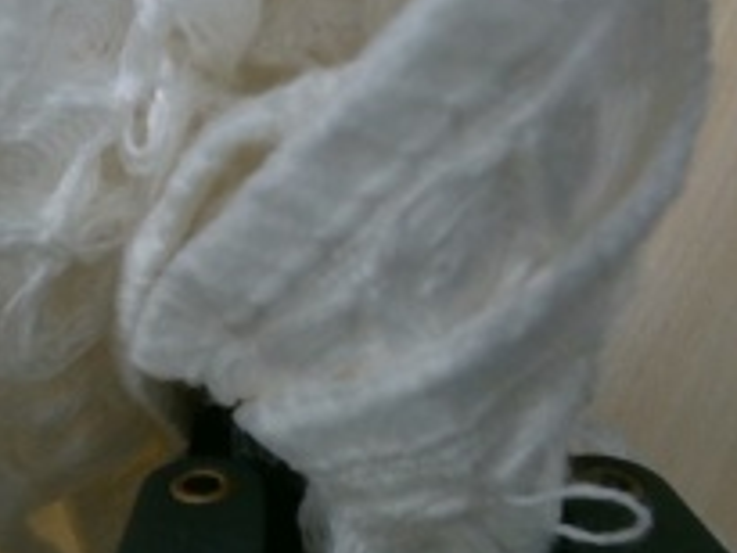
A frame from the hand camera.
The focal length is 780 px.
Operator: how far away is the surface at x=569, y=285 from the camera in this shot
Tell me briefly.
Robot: I'd say 0.063 m.
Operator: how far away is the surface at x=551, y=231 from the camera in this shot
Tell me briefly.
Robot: I'd say 0.063 m.
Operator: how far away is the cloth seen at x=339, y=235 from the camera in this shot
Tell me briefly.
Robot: I'd say 0.061 m.
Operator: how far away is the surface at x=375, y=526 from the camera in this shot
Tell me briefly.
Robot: I'd say 0.068 m.
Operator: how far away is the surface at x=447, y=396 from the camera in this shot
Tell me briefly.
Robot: I'd say 0.063 m.
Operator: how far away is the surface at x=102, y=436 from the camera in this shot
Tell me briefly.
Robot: I'd say 0.090 m.
